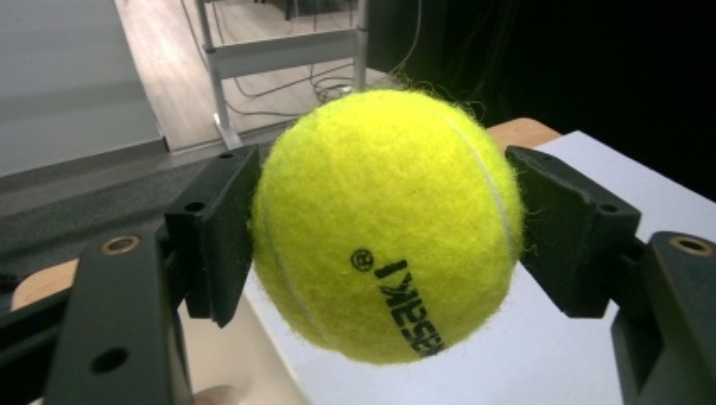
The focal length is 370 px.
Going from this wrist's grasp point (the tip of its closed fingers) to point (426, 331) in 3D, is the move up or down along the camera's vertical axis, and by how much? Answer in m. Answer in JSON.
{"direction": "down", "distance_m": 0.034}

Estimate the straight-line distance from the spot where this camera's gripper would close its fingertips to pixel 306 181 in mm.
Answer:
31

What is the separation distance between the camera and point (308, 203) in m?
0.081

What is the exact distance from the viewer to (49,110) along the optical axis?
4.210ft

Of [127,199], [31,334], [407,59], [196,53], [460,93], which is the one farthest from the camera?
[196,53]

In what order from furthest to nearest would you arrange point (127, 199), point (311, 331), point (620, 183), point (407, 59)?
point (407, 59) → point (127, 199) → point (620, 183) → point (311, 331)

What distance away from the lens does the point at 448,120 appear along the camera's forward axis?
84 millimetres

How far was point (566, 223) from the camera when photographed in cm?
8.4

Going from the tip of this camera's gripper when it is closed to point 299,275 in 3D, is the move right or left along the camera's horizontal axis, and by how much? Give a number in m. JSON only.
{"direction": "left", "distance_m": 0.018}

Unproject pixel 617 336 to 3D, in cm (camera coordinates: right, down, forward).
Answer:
(5.5, 2.8, 7.7)

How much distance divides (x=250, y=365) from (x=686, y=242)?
10.45 inches

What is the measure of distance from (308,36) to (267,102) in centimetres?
48.6

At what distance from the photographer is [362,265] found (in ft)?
0.258

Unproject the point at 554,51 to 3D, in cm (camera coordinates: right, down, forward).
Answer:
(69.8, -53.6, 128.8)

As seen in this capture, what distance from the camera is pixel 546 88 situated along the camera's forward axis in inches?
53.71

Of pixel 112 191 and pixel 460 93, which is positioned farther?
pixel 460 93

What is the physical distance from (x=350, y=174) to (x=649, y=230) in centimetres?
52.5

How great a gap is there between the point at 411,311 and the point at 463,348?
27.5 centimetres

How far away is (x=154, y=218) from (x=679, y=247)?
4.948ft

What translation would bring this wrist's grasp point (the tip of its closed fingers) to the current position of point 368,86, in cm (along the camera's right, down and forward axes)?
(6.4, -70.0, 212.2)

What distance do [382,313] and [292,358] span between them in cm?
25.7

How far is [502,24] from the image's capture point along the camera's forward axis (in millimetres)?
1380

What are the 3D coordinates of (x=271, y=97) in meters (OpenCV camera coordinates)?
(-0.501, -0.612, 2.118)

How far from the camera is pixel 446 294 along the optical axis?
8.0cm

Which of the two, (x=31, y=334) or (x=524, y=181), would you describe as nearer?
(x=31, y=334)

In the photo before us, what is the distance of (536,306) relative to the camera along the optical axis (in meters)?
0.360
